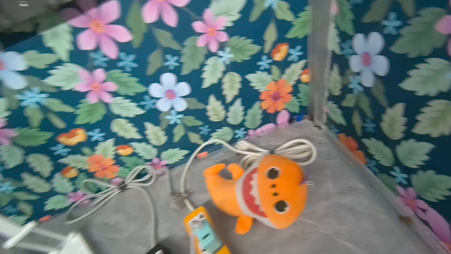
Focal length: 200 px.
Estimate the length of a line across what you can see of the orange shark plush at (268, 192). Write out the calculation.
True size: about 18.0 cm
Endpoints: (213, 202), (307, 186)
Apparent size = sqrt((307 - 213)^2 + (202 - 186)^2) = 95 px
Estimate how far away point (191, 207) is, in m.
0.451
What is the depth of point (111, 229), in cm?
49.2
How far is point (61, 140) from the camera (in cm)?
46.0
